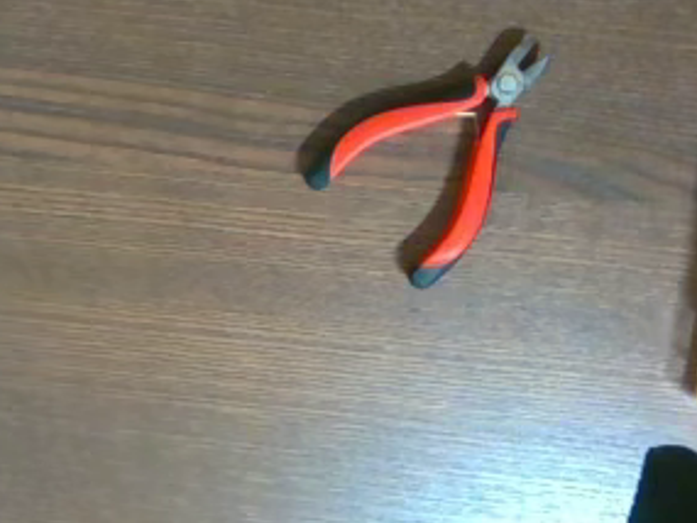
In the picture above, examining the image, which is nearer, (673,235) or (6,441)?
(6,441)

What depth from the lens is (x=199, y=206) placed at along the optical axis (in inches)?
13.03

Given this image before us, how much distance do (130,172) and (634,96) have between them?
0.216 metres

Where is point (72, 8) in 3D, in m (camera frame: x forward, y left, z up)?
(0.317, 0.117, 0.107)

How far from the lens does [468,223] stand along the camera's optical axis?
0.334m

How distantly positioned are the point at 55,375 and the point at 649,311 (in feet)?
0.835

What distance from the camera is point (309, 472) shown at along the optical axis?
1.142 ft

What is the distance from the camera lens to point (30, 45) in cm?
31.6

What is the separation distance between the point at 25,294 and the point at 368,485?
0.549ft

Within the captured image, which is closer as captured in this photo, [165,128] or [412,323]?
[165,128]

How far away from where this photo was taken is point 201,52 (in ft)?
1.067

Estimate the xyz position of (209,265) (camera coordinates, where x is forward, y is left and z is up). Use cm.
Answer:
(33.4, 6.0, -0.1)

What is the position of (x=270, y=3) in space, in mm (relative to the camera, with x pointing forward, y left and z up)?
(327, 33, 109)

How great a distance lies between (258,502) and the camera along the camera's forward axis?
1.137 ft

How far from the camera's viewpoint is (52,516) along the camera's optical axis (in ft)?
1.103

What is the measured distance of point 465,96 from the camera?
334mm

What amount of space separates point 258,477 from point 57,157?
0.161 meters

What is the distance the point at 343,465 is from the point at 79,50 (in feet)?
0.689

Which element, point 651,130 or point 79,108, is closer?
point 79,108

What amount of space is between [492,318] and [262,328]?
9.8 cm

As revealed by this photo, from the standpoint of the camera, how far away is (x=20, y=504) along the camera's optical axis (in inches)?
13.15
